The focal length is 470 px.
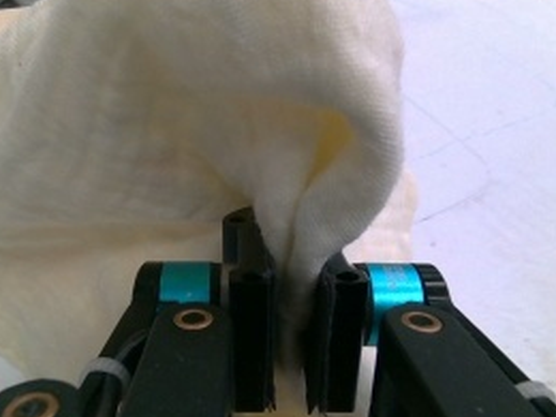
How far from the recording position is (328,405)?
8.7 cm

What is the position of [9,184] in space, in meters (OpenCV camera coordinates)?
(-0.061, -0.005, 0.100)

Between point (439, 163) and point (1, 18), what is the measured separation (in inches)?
12.13

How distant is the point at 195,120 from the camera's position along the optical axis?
9.5cm

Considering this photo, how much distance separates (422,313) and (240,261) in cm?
3.2

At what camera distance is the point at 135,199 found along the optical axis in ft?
0.355

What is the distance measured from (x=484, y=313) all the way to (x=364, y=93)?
168mm

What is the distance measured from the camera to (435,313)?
77 millimetres

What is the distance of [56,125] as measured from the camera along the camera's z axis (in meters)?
0.093

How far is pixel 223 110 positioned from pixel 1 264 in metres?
0.076

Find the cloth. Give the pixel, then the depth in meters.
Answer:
(144, 129), 0.096 meters

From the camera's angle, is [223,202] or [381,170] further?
[223,202]

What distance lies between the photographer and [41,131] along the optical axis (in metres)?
0.094

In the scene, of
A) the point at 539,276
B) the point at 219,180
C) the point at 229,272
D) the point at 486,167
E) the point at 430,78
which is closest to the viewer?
the point at 229,272

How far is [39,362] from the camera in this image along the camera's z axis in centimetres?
11.9

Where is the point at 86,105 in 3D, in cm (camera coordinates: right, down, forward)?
(-3.9, -2.1, 9.2)

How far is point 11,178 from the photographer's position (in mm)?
99

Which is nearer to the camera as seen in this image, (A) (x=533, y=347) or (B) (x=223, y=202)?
(B) (x=223, y=202)
